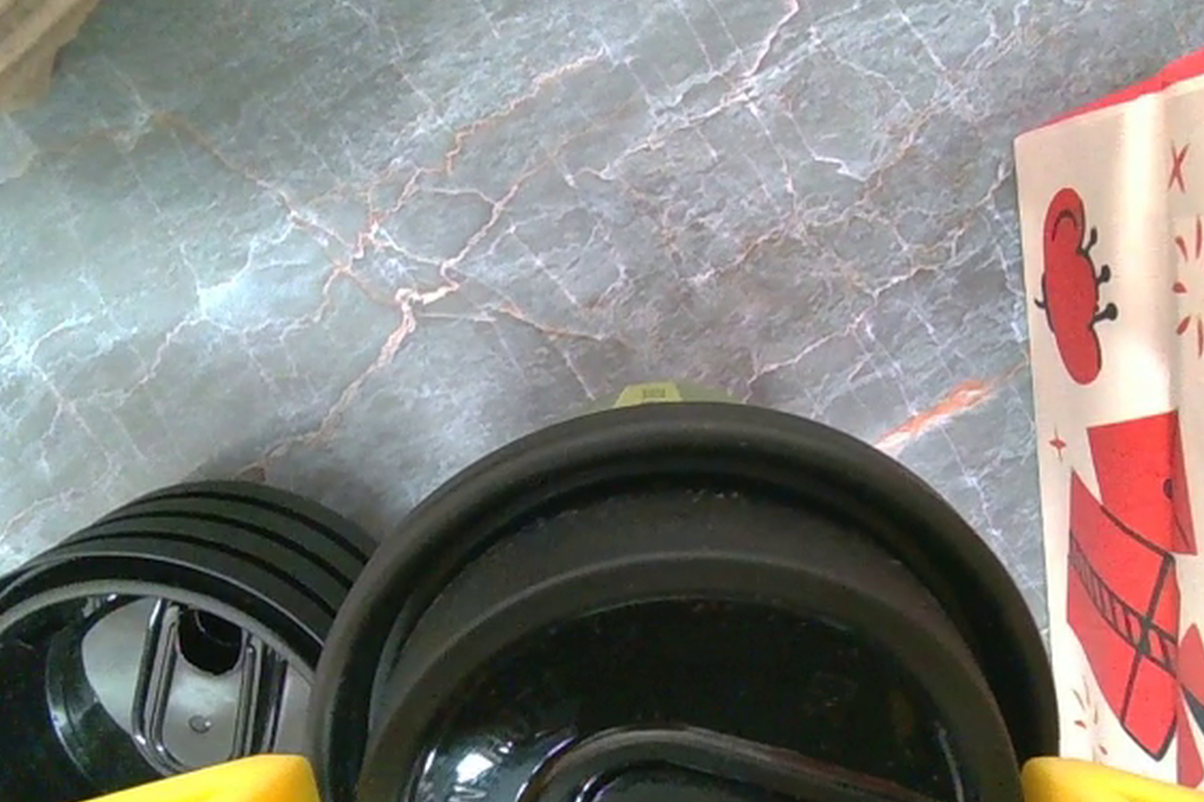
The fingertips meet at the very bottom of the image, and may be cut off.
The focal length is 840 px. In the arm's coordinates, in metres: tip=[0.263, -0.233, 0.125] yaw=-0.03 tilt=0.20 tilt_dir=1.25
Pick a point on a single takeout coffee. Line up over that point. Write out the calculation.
Single takeout coffee: pixel (683, 719)
Going straight down, the gripper lands at: (663, 796)
Error right in the picture ≈ 0.002 m
Error up in the picture ≈ 0.013 m
Picture right, in the arm's axes = (cos(yaw), sin(yaw)) = (cos(-0.03), sin(-0.03)) = (1.000, -0.030)
Picture up, in the arm's axes = (-sin(yaw), cos(yaw)) = (0.030, 1.000)
Move = error right · picture right + error up · picture up = 0.002 · (1.000, -0.030) + 0.013 · (0.030, 1.000) = (0.002, 0.013) m
New position = tip + move = (0.263, -0.233) + (0.002, 0.013) = (0.265, -0.220) m
Length of the move = √(0.002² + 0.013²) = 0.013 m
Already lined up (within 0.02 m)? 0.013 < 0.02, so yes
